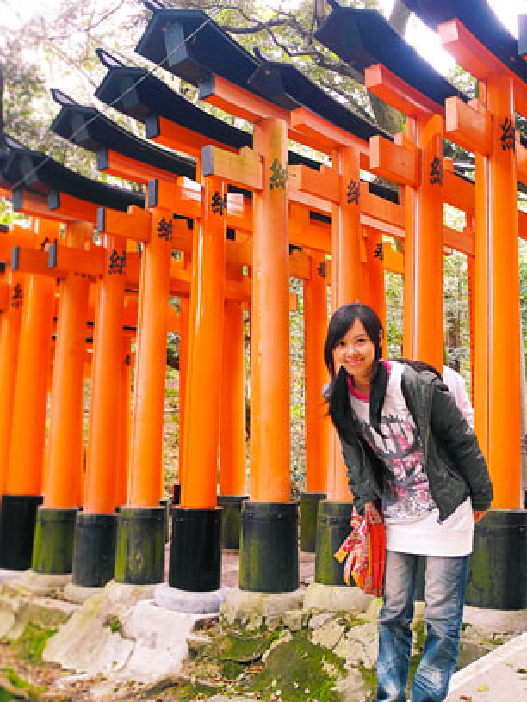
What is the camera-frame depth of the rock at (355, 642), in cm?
472.7
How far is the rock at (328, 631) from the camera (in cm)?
498.8
